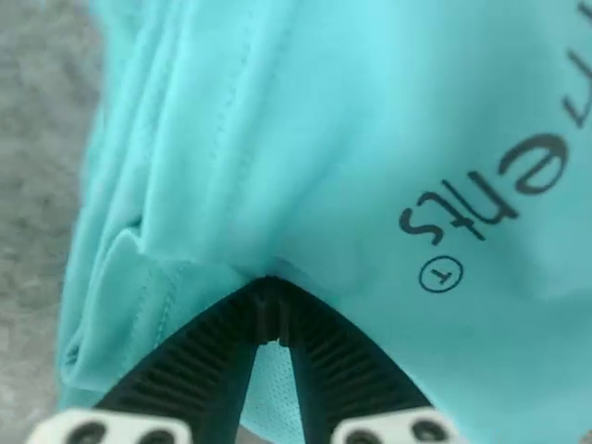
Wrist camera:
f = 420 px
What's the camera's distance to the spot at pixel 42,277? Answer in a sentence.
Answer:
The spot at pixel 42,277 sits 12.1 cm from the camera.
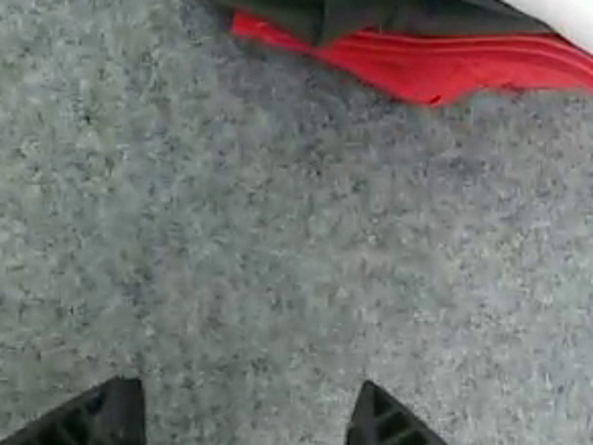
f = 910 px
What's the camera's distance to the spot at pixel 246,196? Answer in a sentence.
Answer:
The spot at pixel 246,196 sits 24.8 cm from the camera.
